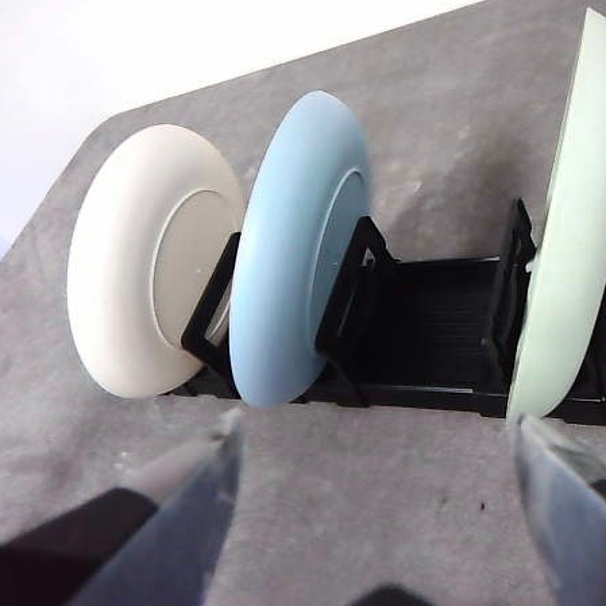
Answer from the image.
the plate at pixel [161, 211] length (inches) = 7.3
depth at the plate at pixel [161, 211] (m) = 0.391
